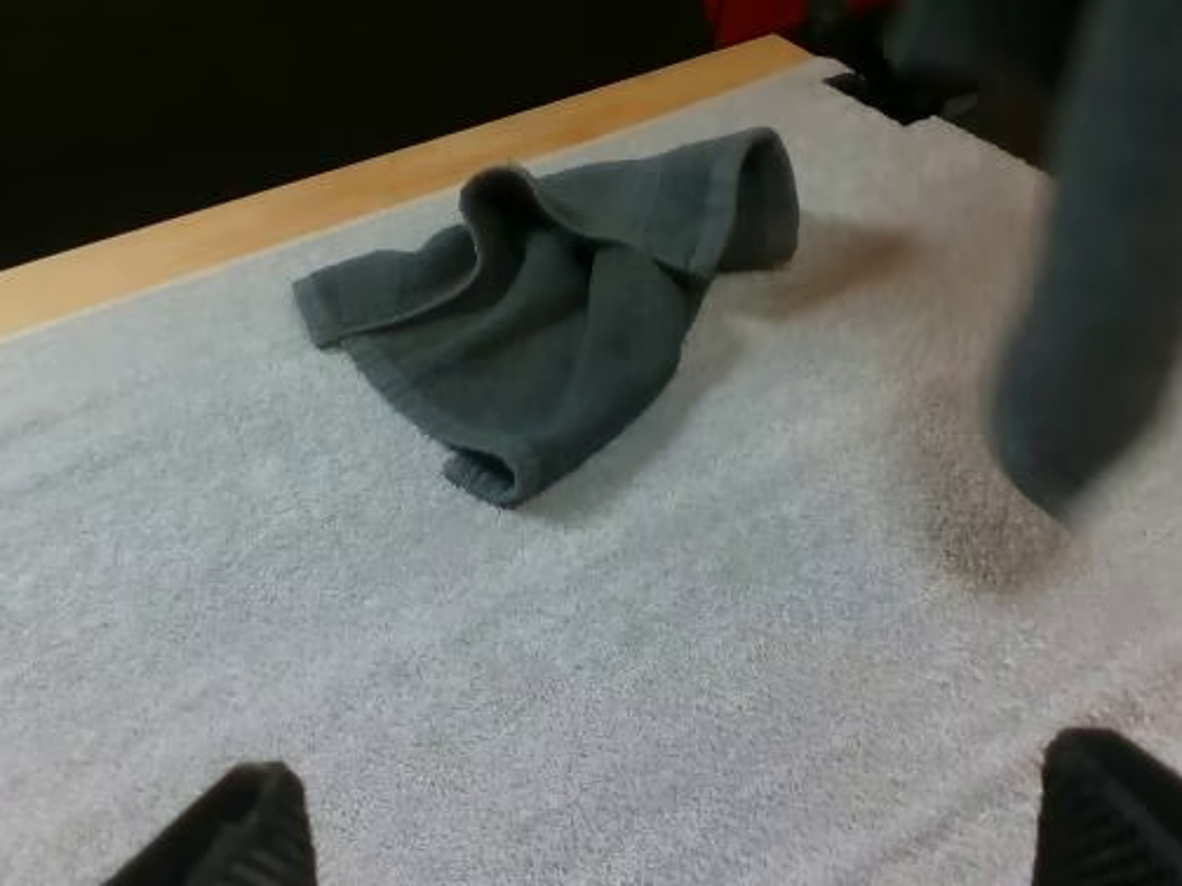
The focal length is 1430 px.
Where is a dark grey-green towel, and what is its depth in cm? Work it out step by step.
Pixel: (522, 337)
Endpoints: (390, 403), (791, 166)
Apparent size = √((791 - 390)² + (403 - 166)²) = 466 px
True size ≈ 22.6 cm
Depth = focal length × true size / apparent size = 1430 × 22.6 / 466 = 69.4 cm
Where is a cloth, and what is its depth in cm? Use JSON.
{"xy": [663, 748], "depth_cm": 49.3}
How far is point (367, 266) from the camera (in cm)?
67.4
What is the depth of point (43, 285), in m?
0.683
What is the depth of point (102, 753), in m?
0.485
